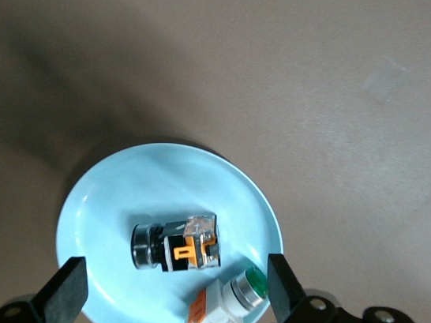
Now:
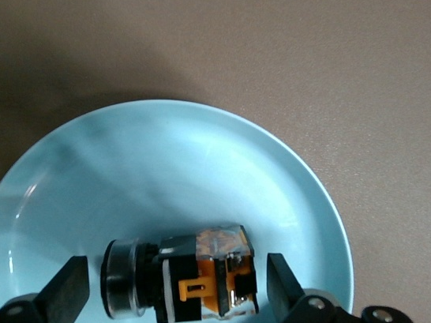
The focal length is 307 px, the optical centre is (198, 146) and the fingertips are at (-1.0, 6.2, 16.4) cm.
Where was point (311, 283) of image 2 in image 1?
[257, 244]
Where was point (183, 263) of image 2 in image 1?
[176, 239]
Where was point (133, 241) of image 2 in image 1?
[148, 225]
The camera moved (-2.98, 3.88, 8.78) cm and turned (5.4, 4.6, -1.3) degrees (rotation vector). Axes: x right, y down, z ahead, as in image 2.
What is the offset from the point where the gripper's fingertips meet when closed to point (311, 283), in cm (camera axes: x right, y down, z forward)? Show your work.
Same point in image 1: (257, 244)
Lens distortion: small
Without the rotation = (257, 244) rotated by (-5.4, -4.6, 1.3) degrees = (231, 277)
Shift in x = 231 - 311 = -80 px
Pixels from centre = 231 - 198 = 33 px
Depth = (focal length × move right - pixels from centre × move ahead) / shift = (307 × (-2.98) - 33 × 8.78) / (-80) = (-914.86 - 289.74) / (-80) = -1204.6 / (-80) = 15.1 cm
Right of the camera = (x - centre x) × depth / focal length = (311 - 198) × 15.1 / 307 = 5.6 cm
Down from the camera = (y - centre y) × depth / focal length = (283 - 146) × 15.1 / 307 = 6.7 cm
From the fingertips = (right, down, depth) - fingertips = (5.6, 6.7, 15.1) - (-1.0, 6.2, 16.4) = (6.6, 0.5, -1.3) cm
Would closing now pinch that exact spot? no
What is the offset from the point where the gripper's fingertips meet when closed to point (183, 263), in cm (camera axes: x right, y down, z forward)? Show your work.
Same point in image 1: (176, 239)
Lens distortion: small
Without the rotation = (176, 239) rotated by (-5.4, -4.6, 1.3) degrees = (147, 272)
Shift in x = 147 - 183 = -36 px
Pixels from centre = 147 - 198 = -51 px
Depth = (focal length × move right - pixels from centre × move ahead) / shift = (307 × (-2.98) - (-51) × 8.78) / (-36) = (-914.86 - (-447.78)) / (-36) = -467.08 / (-36) = 13.0 cm
Right of the camera = (x - centre x) × depth / focal length = (183 - 198) × 13.0 / 307 = -0.6 cm
Down from the camera = (y - centre y) × depth / focal length = (263 - 146) × 13.0 / 307 = 5.0 cm
From the fingertips = (right, down, depth) - fingertips = (-0.6, 5.0, 13.0) - (-1.0, 6.2, 16.4) = (0.4, -1.2, -3.4) cm
Would closing now pinch that exact spot? maybe
